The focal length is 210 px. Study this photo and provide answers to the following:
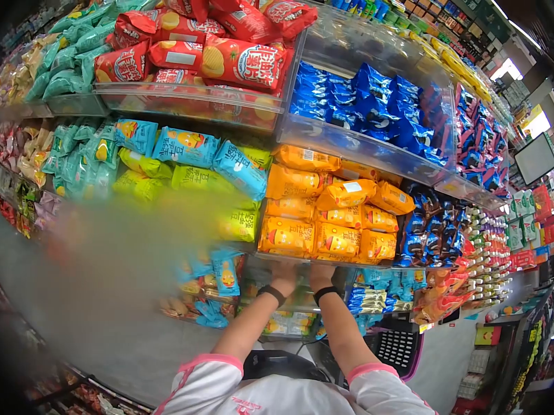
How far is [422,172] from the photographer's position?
11.65 inches

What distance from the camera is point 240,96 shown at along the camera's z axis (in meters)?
0.230

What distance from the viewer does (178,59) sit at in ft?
0.677

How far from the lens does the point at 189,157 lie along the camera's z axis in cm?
30.3

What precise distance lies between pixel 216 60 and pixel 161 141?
17.1 cm

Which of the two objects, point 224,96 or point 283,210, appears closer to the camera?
point 224,96

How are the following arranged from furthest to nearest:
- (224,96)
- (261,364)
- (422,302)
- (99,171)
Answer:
1. (422,302)
2. (261,364)
3. (99,171)
4. (224,96)

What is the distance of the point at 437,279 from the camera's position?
0.555 meters

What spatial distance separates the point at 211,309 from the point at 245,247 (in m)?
0.278

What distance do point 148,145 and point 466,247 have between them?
92.2 centimetres

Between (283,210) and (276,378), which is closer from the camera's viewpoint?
(276,378)

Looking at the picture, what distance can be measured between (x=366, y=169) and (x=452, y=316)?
835mm

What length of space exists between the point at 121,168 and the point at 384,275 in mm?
721

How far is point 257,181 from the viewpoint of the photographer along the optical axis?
0.332 meters

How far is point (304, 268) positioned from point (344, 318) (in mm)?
312

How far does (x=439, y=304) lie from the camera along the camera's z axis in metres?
0.488

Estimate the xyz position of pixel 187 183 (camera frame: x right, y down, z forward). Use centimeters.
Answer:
(-14.3, -3.8, 32.1)

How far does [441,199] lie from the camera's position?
0.395 meters

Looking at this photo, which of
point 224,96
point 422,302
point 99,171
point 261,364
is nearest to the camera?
point 224,96

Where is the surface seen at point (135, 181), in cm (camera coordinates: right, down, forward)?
(-24.9, -4.2, 31.3)

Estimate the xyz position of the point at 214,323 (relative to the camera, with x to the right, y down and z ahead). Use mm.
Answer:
(-202, 374, 591)

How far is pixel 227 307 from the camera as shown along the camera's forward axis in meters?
0.626

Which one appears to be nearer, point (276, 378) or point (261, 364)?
point (276, 378)
